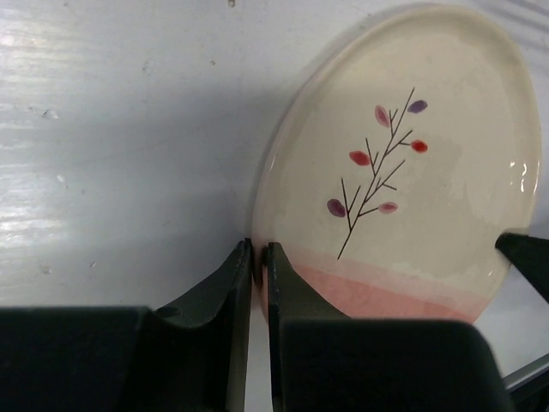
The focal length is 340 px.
Looking at this photo, would you say point (278,183) is nearer to the camera than point (484,317)? Return JSON. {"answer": true}
When you look at this picture and think about how far things are from the camera, which would you say is nearer, point (546,236) or point (316,108)? Return JSON. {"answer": "point (316,108)"}
please estimate depth for point (411,275)
[centimetres] Return JSON. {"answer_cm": 20.8}
At what distance from the camera does point (15,275) appear, in centimetres? Return JSON. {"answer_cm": 11.3}
